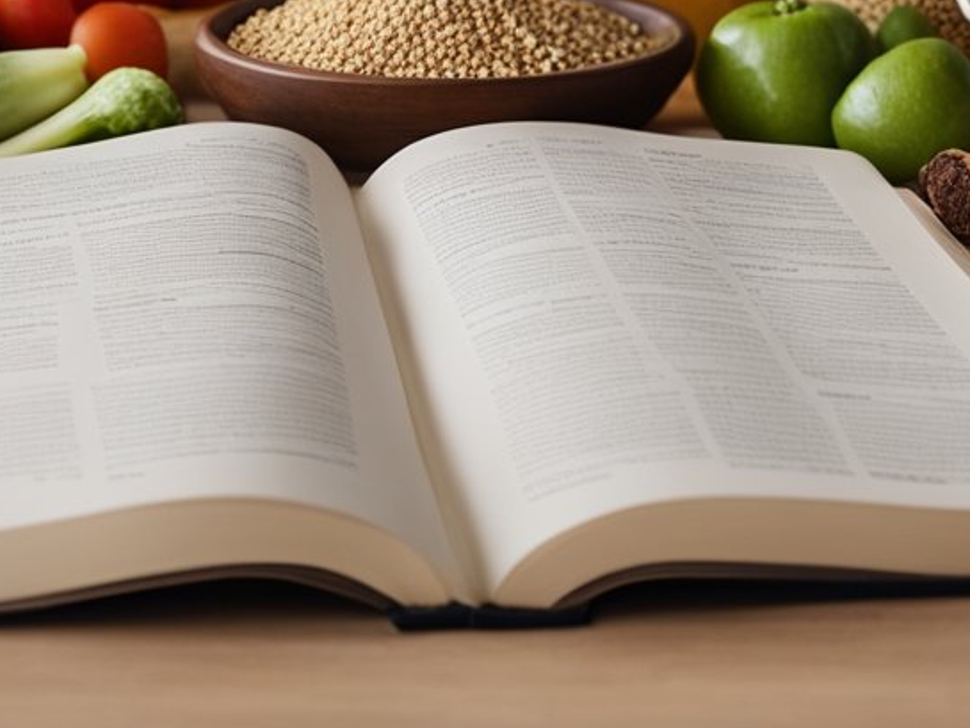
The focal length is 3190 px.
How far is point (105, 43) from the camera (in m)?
1.222
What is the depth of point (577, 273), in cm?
95.8
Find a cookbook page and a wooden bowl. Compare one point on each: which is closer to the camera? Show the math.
Cookbook page: at (47, 355), depth ≈ 91.5 cm
Wooden bowl: at (433, 104), depth ≈ 112.3 cm
Depths: 91.5 < 112.3
Closer: cookbook page
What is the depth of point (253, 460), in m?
0.845
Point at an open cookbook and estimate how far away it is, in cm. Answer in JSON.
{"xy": [381, 396], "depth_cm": 90.5}
